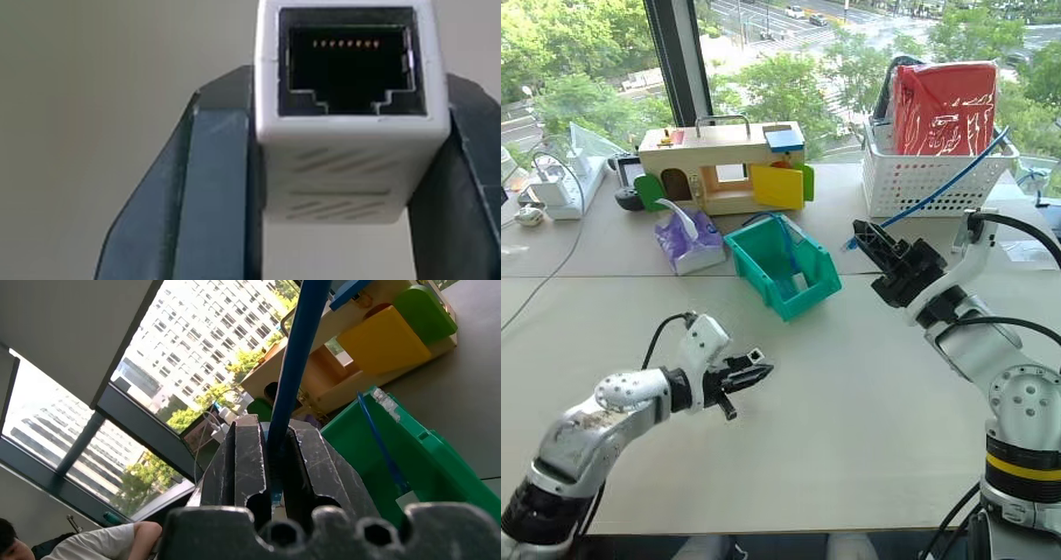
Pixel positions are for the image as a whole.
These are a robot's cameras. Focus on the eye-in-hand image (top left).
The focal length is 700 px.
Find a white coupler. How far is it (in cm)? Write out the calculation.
Pixel: (346, 94)
Edge pixels: (254, 109), (447, 109)
Span in pixels = 447 - 254 = 193 px
Physical span ≈ 2.1 cm
Depth = focal length * physical span / span in pixels = 700 * 2.1 / 193 = 7.6 cm
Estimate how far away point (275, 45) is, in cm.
7.9
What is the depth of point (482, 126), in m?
0.076
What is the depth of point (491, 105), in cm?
8.0
